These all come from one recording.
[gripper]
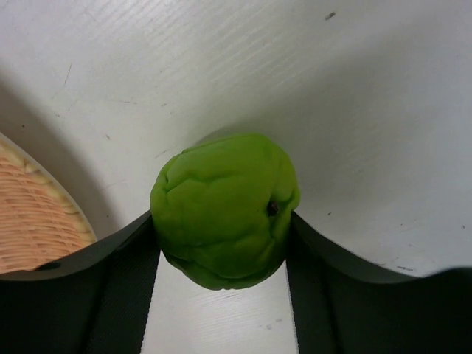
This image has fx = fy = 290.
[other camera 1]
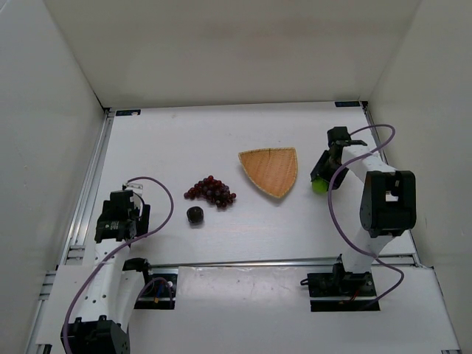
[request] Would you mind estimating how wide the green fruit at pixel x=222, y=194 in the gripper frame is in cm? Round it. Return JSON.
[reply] {"result_cm": 6}
